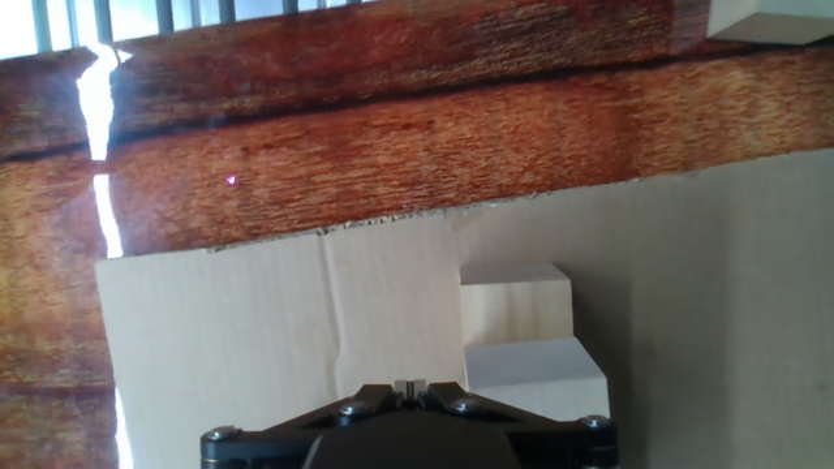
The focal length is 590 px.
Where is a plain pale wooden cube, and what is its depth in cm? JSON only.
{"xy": [516, 308], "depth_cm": 31.2}
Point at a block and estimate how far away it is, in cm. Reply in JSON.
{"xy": [779, 21], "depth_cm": 31.2}
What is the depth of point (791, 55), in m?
0.36
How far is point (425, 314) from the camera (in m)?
0.38
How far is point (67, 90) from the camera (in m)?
0.38
